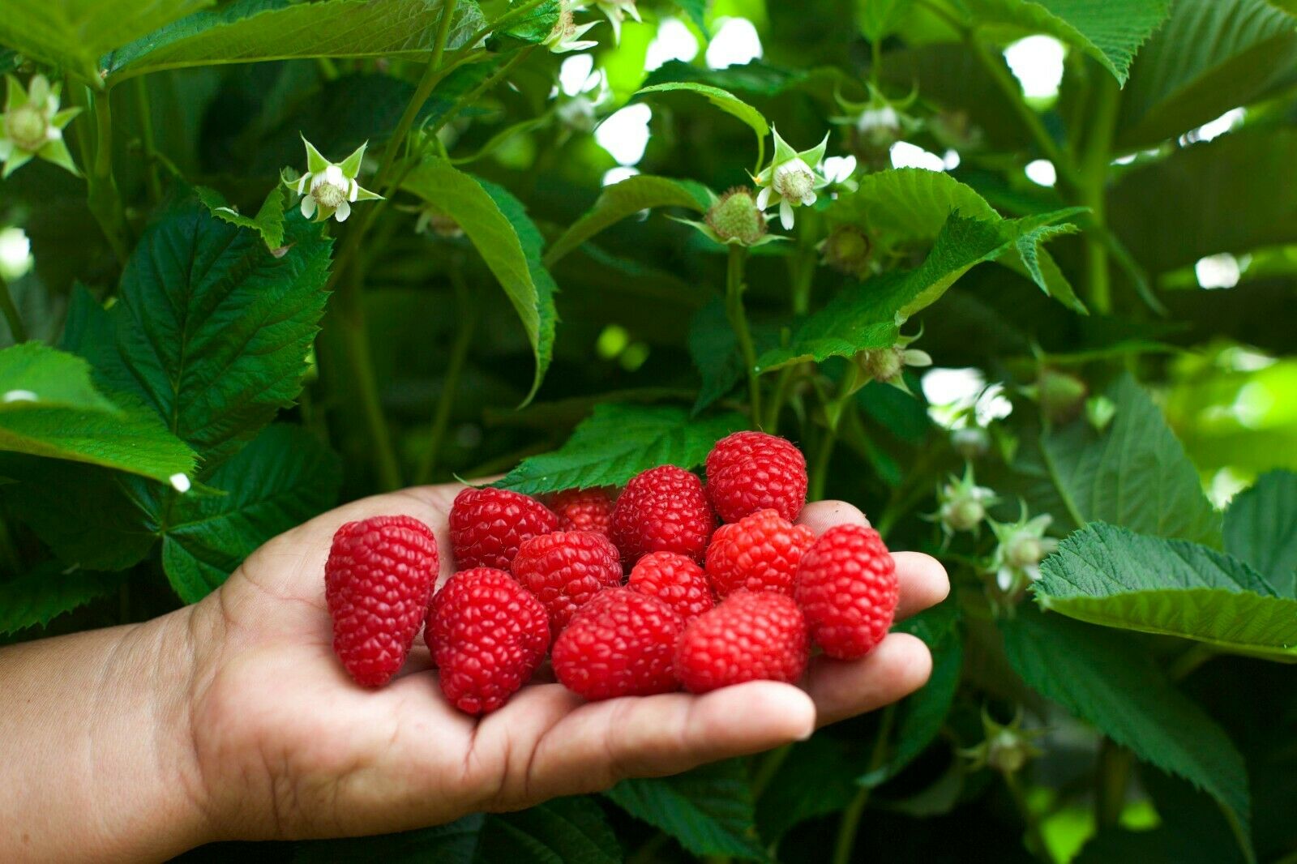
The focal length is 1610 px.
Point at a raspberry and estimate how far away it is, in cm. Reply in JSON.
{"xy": [379, 593], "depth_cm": 29.2}
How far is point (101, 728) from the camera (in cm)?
29.7
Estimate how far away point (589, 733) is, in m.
0.265
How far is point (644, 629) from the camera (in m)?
0.286
